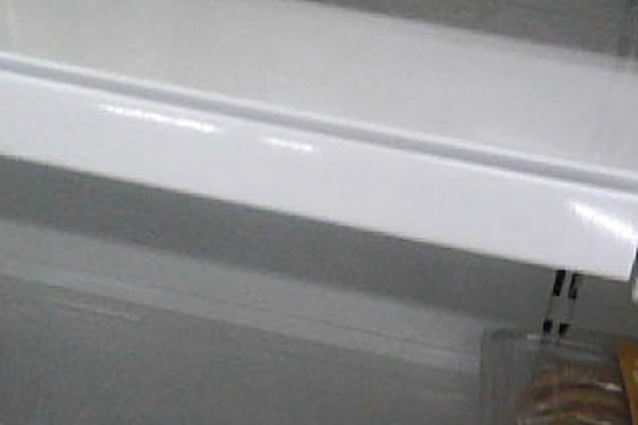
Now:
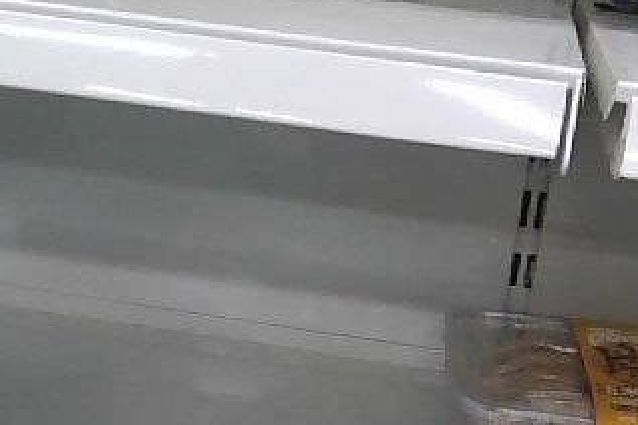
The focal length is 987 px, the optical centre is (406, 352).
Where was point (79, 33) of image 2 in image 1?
[99, 105]
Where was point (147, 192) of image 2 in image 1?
hidden
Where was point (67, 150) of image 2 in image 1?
hidden
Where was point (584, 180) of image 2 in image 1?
out of view
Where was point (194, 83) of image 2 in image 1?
[226, 168]
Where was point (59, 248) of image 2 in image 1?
[81, 226]
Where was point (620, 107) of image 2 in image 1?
out of view
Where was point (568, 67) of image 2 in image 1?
out of view
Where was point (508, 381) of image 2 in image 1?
out of view
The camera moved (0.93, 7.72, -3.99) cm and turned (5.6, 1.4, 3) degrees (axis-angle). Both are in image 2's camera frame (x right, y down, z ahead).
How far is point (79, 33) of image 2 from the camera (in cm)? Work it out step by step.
Match in image 1: (99, 105)
Lens distortion: small
Corrected for the turn = (99, 105) rotated by (-5.6, -1.4, -3) degrees = (68, 221)
Shift in y = 221 - 33 = 188 px
Pixels from centre = 221 - 352 = -131 px
Depth = (focal length * move down - pixels from centre * move ahead) / shift = (987 * 7.72 - (-131) * (-3.99)) / 188 = (7619.64 - 522.69) / 188 = 7096.95 / 188 = 37.7 cm
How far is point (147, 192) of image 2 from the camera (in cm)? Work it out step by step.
Match in image 1: hidden, so can't triangulate
Depth by eye ≈ 78.6 cm
